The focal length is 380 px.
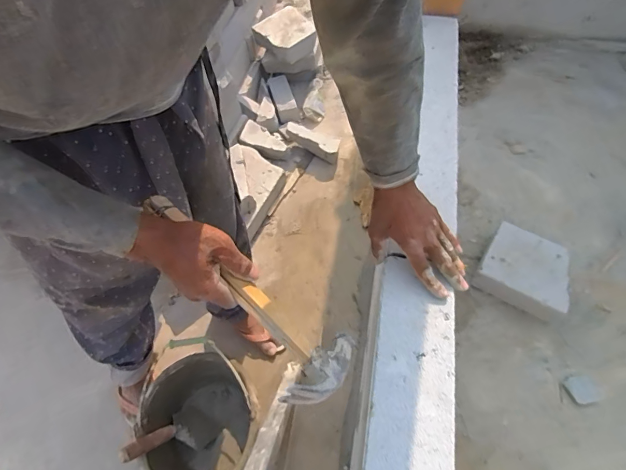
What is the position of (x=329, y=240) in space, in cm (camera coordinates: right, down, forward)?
(5.7, 2.0, 129.0)

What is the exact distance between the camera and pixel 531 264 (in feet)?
3.594

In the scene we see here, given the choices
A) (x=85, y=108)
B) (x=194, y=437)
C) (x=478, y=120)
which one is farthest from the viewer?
(x=478, y=120)

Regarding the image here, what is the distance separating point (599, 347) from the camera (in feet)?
3.525

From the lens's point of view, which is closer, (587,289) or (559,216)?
(587,289)

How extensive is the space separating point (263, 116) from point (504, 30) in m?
1.218

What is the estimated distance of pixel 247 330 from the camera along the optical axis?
1.108 meters

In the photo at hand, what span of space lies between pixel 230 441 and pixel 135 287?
1.542ft

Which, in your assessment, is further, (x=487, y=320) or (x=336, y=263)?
(x=336, y=263)

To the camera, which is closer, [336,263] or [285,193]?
[336,263]

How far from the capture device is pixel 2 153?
34.5 centimetres

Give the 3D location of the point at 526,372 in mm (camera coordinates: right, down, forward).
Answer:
(599, 384, 1042)

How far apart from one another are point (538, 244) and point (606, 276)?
240 mm

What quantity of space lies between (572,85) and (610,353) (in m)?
1.215

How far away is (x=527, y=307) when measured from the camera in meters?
1.119

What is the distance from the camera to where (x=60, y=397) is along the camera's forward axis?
111.1cm

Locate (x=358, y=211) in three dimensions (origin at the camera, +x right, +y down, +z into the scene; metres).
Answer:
(0.161, -0.082, 1.321)

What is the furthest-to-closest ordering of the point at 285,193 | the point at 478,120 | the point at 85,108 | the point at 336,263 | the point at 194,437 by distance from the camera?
1. the point at 478,120
2. the point at 285,193
3. the point at 336,263
4. the point at 194,437
5. the point at 85,108

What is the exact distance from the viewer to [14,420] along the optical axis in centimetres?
109.8

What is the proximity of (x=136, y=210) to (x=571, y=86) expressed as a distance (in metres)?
1.953

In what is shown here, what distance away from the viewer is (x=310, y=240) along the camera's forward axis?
1.303 meters

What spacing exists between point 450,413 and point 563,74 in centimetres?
181.0

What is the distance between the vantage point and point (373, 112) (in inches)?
16.38
